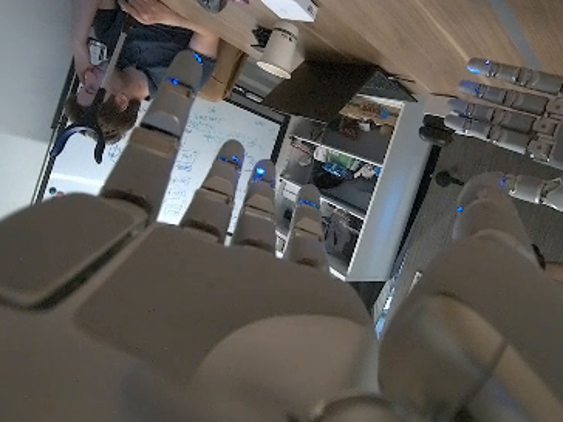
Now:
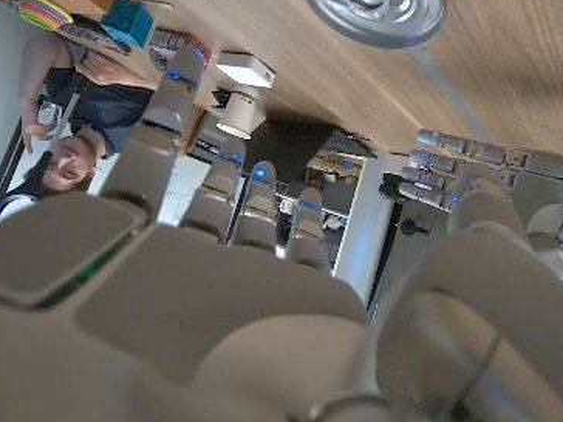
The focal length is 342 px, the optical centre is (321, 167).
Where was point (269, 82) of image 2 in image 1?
[312, 16]
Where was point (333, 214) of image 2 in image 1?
[368, 163]
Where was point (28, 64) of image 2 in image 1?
[77, 6]
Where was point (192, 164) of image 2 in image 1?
[228, 109]
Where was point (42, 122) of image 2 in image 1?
[93, 62]
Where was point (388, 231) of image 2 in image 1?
[424, 177]
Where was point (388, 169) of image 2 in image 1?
[429, 110]
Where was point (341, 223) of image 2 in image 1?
[374, 172]
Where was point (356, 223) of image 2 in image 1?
[390, 172]
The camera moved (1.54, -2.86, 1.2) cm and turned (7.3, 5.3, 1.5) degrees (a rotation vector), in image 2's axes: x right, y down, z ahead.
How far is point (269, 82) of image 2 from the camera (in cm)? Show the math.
In image 1: (312, 16)
Lens distortion: small, but non-square pixels can throw off triangulation
Depth by eye ≈ 66.7 cm
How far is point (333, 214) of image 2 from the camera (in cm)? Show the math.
In image 1: (368, 163)
Lens distortion: small
Without the rotation = (368, 163) rotated by (-7.3, -5.3, -1.5) degrees = (337, 206)
Disparity in y = 206 - 214 = -8 px, too small to triangulate
Depth by eye ≈ 203.0 cm
